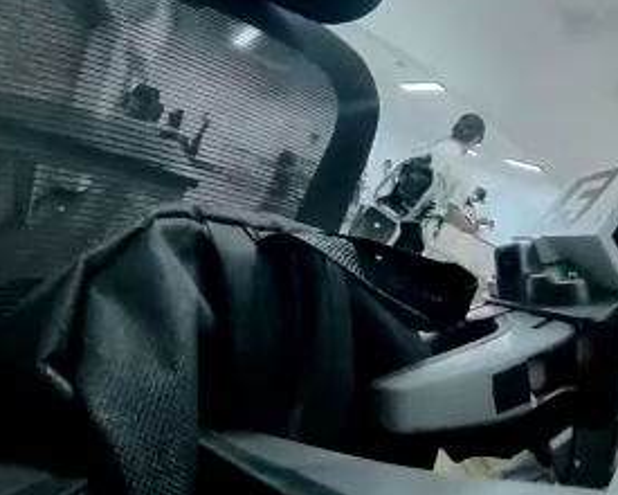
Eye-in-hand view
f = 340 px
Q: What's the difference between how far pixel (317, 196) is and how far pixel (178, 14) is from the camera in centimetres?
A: about 16.1 cm
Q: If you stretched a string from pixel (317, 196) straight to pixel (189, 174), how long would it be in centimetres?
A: about 15.9 cm
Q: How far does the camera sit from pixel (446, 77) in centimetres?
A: about 323.5 cm
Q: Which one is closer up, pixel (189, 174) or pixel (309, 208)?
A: pixel (189, 174)
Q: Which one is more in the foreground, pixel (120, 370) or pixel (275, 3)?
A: pixel (120, 370)
